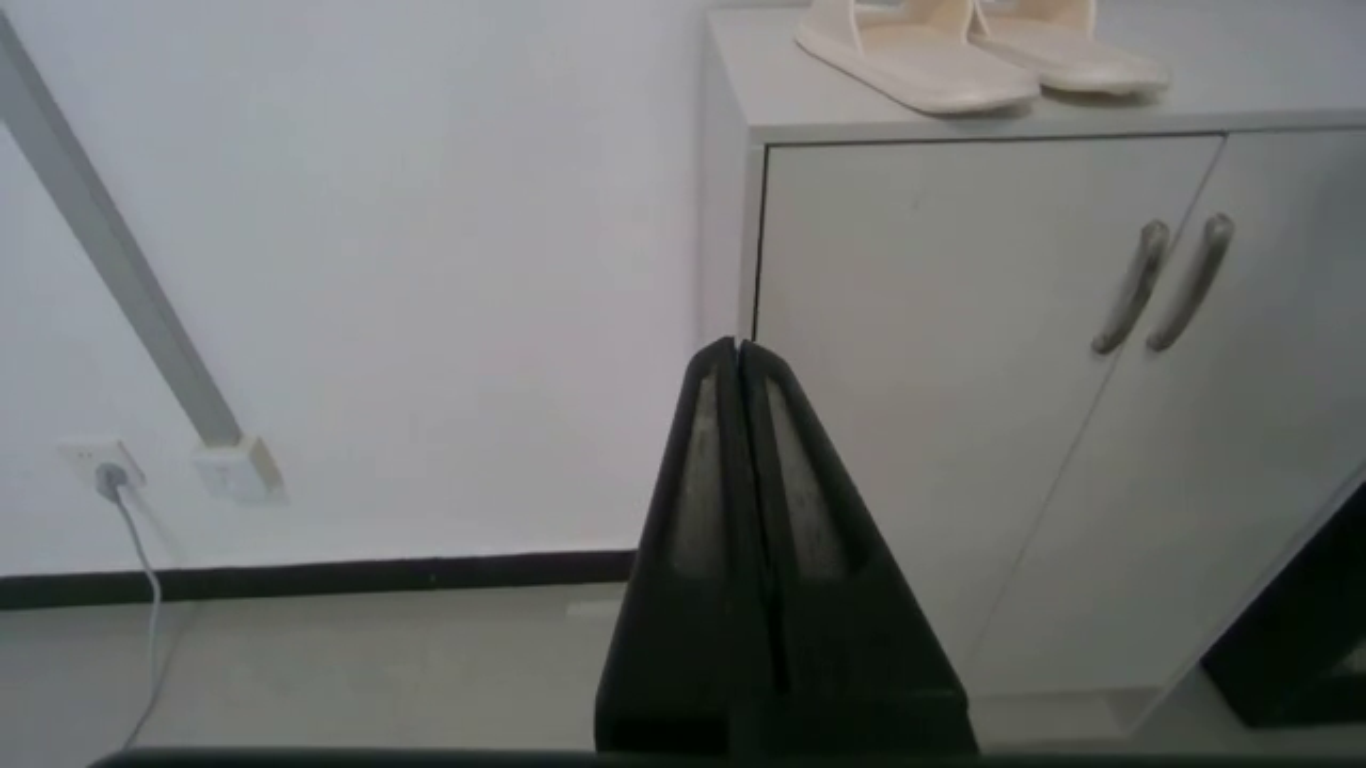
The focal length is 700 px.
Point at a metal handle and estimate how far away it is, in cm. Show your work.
Pixel: (1168, 331)
Endpoints: (1159, 350), (1228, 215)
Apparent span = sqrt((1228 - 1159)**2 + (350 - 215)**2) = 152 px
Actual span ~ 8.0 cm
Depth = focal length * actual span / apparent span = 700 * 8.0 / 152 = 36.8 cm
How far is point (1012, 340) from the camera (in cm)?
39.3
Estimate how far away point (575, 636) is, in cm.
85.1
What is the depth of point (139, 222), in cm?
57.8
